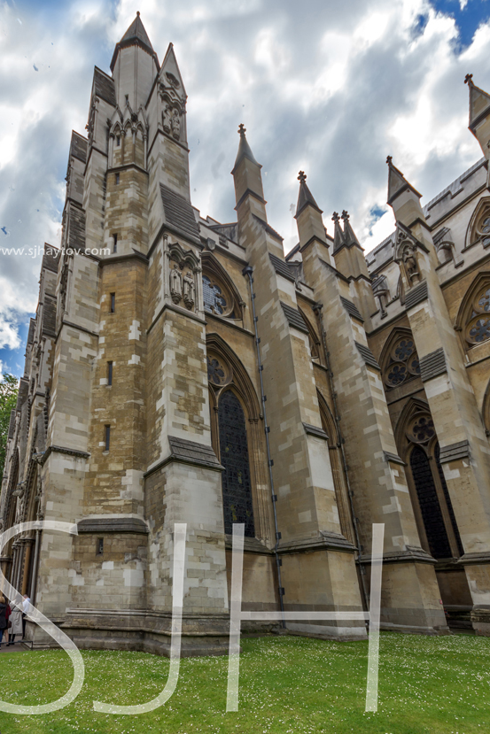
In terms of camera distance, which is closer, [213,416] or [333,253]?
[213,416]

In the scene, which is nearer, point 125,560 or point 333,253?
point 125,560

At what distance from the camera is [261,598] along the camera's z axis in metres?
12.1

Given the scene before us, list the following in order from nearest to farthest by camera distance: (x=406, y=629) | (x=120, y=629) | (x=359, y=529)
(x=120, y=629) → (x=406, y=629) → (x=359, y=529)

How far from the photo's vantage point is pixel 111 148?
1621 centimetres

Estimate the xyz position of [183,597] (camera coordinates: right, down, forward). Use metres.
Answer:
(-1.20, 4.55, 8.51)

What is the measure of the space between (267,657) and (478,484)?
8503 mm

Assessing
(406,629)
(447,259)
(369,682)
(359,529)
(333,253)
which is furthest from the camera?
(333,253)

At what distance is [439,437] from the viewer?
1454 centimetres

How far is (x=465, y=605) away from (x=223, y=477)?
358 inches

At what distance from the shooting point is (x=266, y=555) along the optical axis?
12.6 m

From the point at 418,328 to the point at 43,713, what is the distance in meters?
15.4

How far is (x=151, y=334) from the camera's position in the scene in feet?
41.0

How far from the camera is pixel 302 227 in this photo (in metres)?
21.4

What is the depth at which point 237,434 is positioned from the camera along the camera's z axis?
1463 cm

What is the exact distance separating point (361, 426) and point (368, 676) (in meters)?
9.64

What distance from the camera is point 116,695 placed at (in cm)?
543

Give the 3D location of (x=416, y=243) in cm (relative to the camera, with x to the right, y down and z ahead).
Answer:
(704, -507, 1773)

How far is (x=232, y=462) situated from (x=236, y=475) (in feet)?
1.45

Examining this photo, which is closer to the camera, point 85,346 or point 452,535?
point 85,346

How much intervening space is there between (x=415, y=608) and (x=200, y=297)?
35.9ft

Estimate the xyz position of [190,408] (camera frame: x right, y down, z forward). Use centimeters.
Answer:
(-135, 105, 1090)

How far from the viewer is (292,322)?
15184 mm
